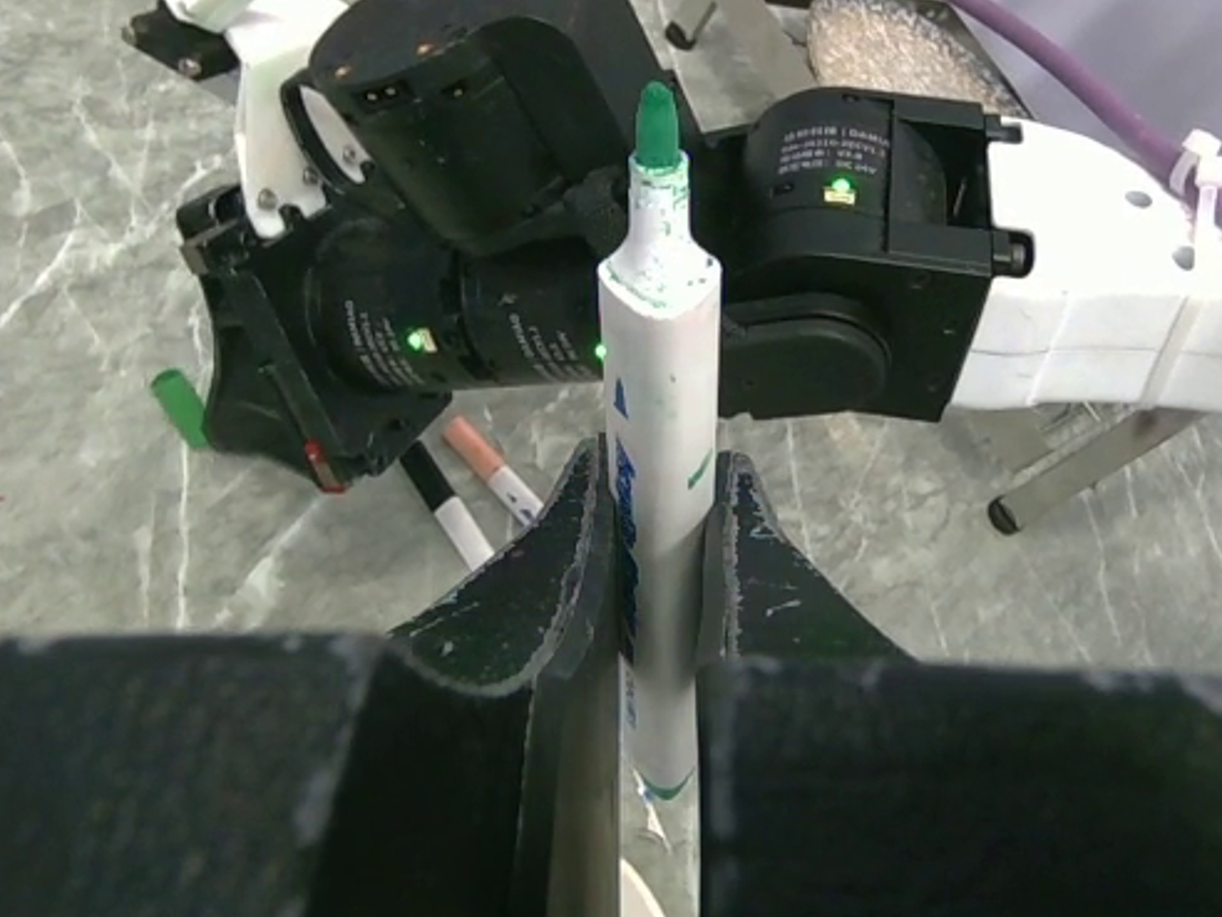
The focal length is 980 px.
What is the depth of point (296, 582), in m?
0.371
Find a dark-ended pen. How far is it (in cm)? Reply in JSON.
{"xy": [443, 493], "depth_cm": 41.3}
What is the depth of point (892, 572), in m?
0.521
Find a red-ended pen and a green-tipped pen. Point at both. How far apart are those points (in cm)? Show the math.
Red-ended pen: at (495, 473), depth ≈ 42.8 cm
Green-tipped pen: at (654, 311), depth ≈ 9.5 cm
Offset in the image plane ≈ 10.8 cm
Depth offset = 42.8 - 9.5 = 33.3 cm
Total distance = √(offset in the image plane² + depth offset²) = √(10.8² + 33.3²) = 35.0 cm
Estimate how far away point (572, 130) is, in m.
0.219
